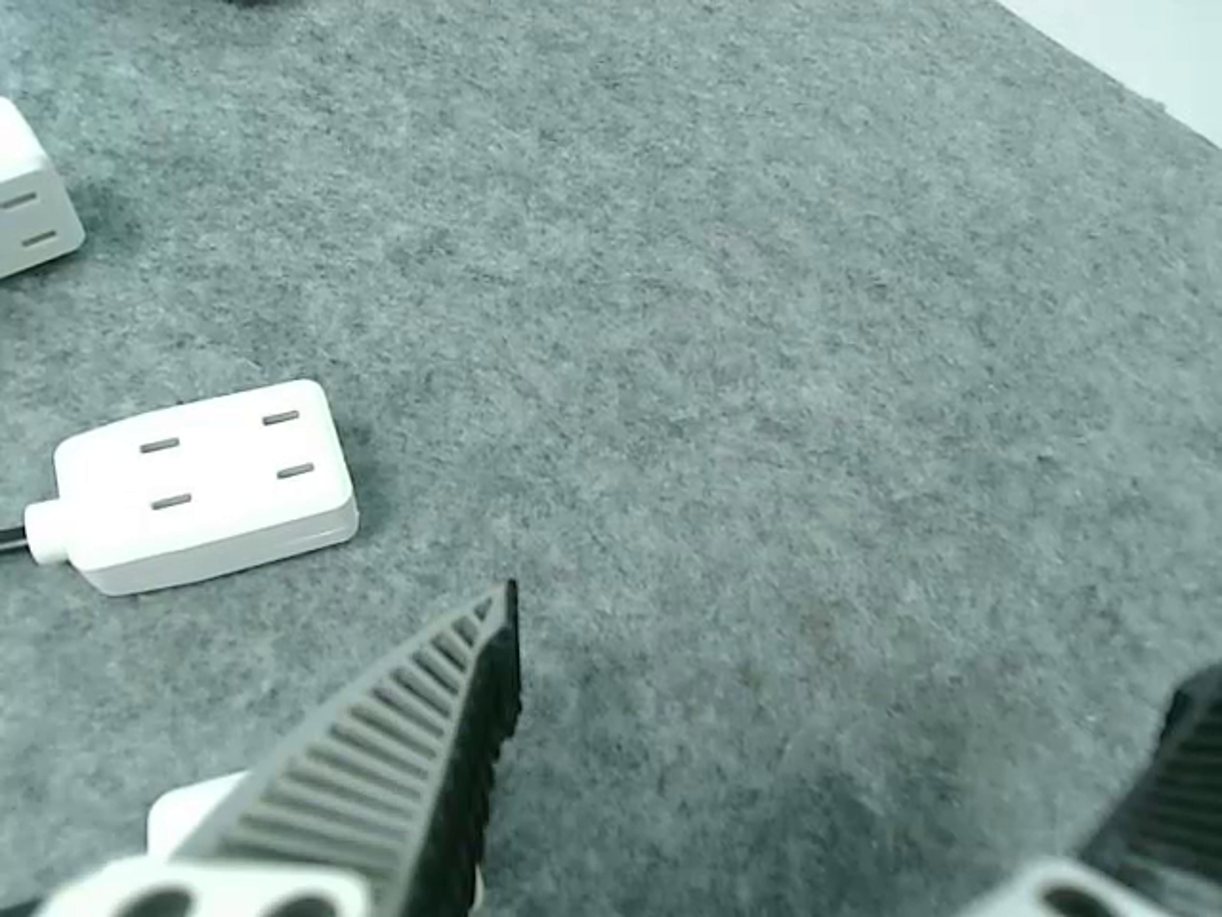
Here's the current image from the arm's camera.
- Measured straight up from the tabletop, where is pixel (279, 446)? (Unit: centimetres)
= 2.0
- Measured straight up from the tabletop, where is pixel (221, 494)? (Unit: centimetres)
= 2.0
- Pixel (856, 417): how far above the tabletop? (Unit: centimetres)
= 0.0
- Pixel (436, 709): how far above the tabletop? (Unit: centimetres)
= 7.7
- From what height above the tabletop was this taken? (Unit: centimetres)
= 17.6
